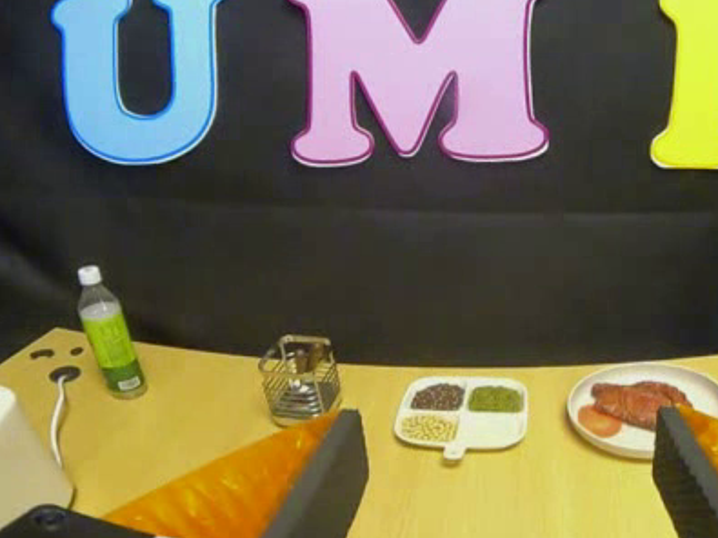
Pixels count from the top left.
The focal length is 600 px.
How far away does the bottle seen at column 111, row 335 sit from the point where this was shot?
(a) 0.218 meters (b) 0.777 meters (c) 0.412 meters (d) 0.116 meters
(b)
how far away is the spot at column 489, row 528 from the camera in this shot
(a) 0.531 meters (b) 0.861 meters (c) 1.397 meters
(a)
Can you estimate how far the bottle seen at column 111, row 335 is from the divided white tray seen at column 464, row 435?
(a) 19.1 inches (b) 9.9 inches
(a)
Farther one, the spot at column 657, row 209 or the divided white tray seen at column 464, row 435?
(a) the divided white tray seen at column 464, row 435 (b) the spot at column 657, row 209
(b)
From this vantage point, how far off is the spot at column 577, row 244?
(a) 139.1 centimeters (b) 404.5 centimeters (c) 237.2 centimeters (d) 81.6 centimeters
(d)
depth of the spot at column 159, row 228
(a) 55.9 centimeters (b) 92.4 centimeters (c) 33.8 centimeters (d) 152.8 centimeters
(b)
